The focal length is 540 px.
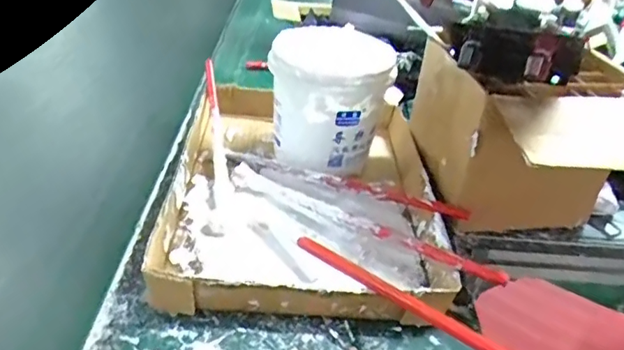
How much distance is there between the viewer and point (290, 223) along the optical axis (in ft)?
1.624

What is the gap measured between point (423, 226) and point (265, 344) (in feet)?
0.628

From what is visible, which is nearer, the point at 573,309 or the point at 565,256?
the point at 565,256

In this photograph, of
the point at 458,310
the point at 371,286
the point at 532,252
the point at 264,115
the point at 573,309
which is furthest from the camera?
the point at 573,309

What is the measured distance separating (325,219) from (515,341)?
0.617 meters

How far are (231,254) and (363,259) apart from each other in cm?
11.4

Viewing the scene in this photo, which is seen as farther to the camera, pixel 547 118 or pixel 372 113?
pixel 372 113

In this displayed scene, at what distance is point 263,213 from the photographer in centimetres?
49.8

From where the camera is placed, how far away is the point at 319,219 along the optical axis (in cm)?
49.7

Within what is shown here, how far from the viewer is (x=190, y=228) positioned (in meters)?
0.478

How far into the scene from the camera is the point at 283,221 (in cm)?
49.5

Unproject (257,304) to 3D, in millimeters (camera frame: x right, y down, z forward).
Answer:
(-41, 97, 403)

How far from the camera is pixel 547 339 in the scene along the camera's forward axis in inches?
38.14

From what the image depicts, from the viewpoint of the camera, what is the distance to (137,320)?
395 mm

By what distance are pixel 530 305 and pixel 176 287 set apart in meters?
0.815

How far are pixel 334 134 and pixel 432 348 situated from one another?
0.764 ft

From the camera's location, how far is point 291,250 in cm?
46.2

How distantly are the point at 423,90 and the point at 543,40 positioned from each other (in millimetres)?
210

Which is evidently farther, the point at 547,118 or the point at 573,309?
the point at 573,309

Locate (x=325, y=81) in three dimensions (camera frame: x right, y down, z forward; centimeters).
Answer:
(1.3, -8.9, 50.7)

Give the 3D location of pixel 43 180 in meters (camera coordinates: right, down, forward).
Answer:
(-0.562, 0.012, 1.125)

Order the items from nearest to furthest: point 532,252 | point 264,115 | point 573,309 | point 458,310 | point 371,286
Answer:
point 371,286 → point 458,310 → point 532,252 → point 264,115 → point 573,309

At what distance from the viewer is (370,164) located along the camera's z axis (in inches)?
24.14
